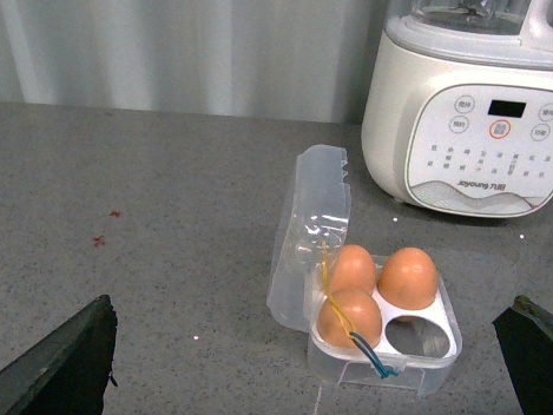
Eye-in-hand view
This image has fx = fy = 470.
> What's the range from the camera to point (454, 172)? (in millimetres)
Roughly 448 millimetres.
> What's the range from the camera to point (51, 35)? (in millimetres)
Roughly 665 millimetres.
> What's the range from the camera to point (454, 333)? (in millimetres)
Roughly 303 millimetres.
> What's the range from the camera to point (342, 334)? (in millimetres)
Roughly 288 millimetres.
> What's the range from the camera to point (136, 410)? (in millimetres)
Roughly 282 millimetres.
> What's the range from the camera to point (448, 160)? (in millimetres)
Roughly 443 millimetres.
